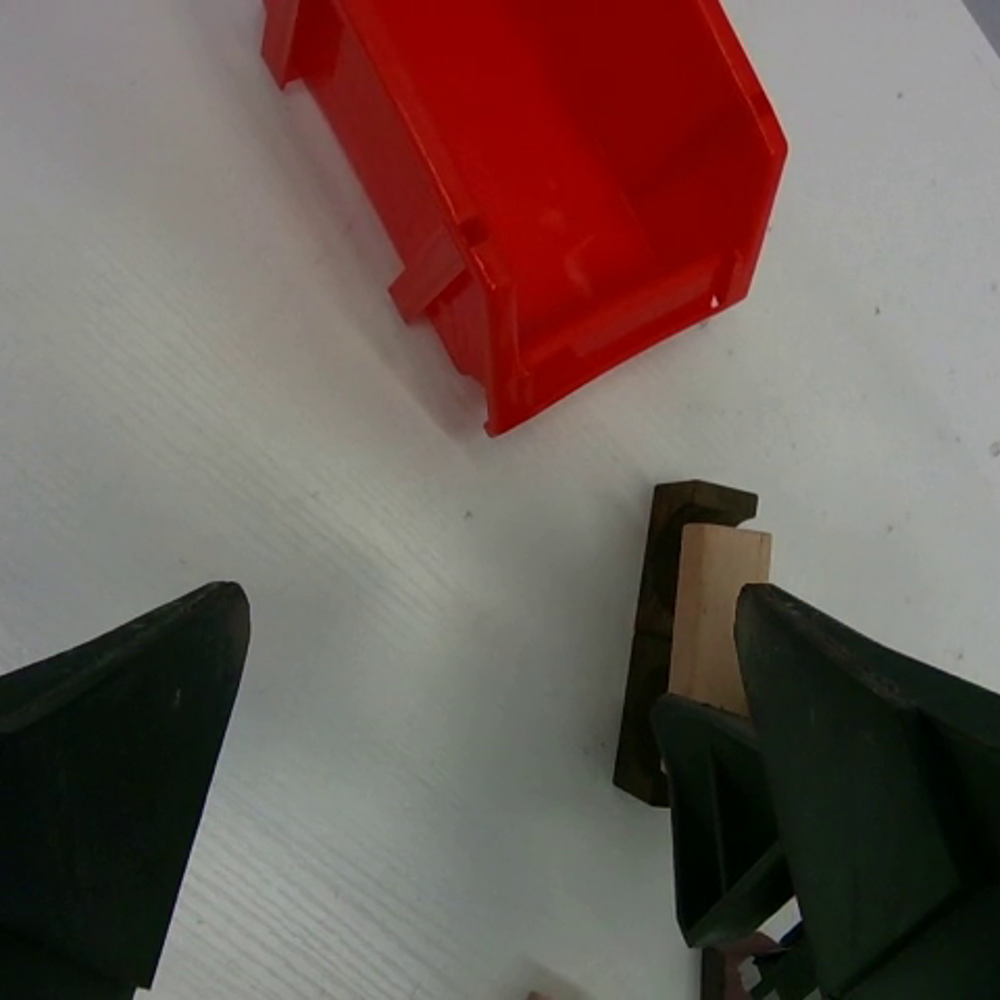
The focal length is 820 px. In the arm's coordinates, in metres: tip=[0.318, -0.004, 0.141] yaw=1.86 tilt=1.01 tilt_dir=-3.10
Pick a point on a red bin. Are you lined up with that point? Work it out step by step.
Red bin: at (567, 161)
Spot straight below the gripper: (346, 625)
Error right in the image ≈ 0.079 m
Error up in the image ≈ 0.180 m
Image right, in the arm's axes = (cos(yaw), sin(yaw)) = (cos(1.86), sin(1.86)) = (-0.285, 0.958)
Image up, in the arm's axes = (-sin(yaw), cos(yaw)) = (-0.958, -0.285)
Move = error right · image right + error up · image up = 0.079 · (-0.285, 0.958) + 0.180 · (-0.958, -0.285) = (-0.195, 0.024) m
Goal = tip + move = (0.318, -0.004) + (-0.195, 0.024) = (0.123, 0.020) m
Distance to move = √((-0.195)² + 0.024²) = 0.196 m
Lined up (within 0.02 m)? 0.196 ≥ 0.02, so no
